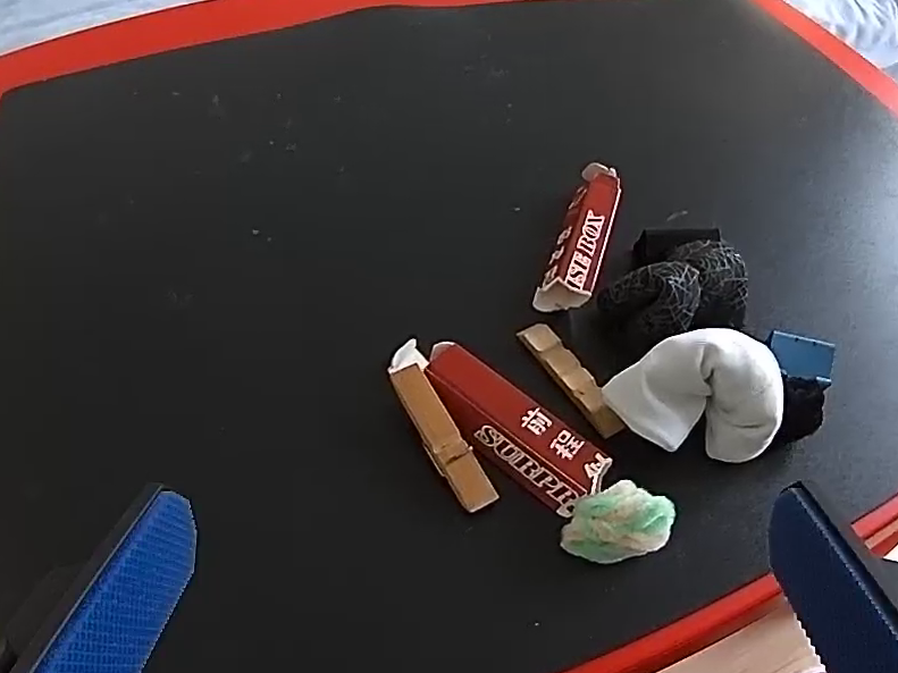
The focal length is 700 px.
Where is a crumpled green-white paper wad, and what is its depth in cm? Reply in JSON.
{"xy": [618, 520], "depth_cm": 22.3}
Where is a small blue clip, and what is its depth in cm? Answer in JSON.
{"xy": [802, 353], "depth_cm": 28.7}
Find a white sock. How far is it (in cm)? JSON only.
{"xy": [703, 401], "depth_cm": 24.9}
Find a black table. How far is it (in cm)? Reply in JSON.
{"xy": [249, 213], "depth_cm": 33.0}
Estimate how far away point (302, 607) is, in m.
0.210
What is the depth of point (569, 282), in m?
0.296
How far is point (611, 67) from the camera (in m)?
0.457
